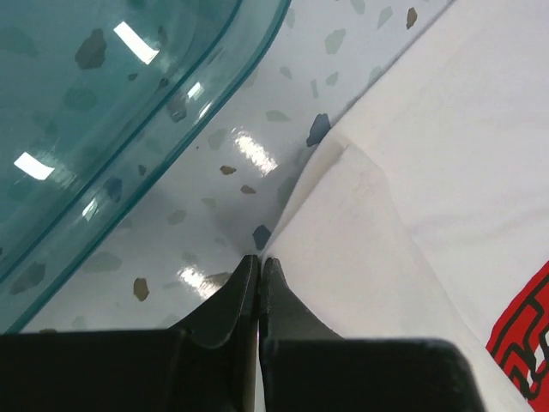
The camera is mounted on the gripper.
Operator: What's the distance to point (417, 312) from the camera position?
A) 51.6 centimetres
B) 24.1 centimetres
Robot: B)
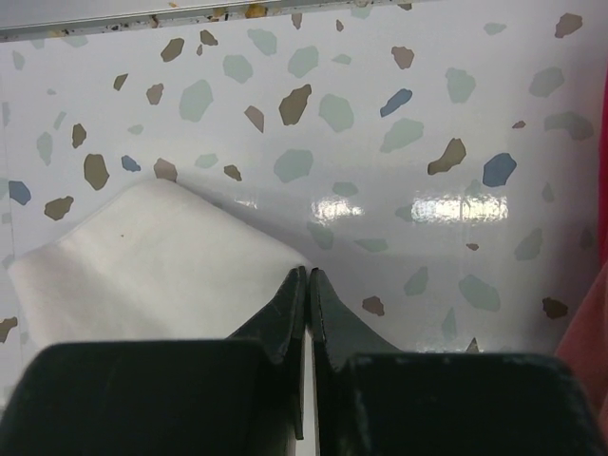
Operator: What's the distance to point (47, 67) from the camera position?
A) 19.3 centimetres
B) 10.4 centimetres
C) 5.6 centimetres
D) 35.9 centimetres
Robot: A)
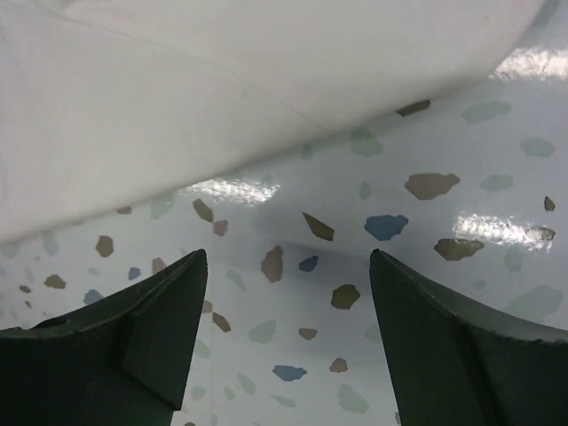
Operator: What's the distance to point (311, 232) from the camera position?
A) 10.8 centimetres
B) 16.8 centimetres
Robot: B)
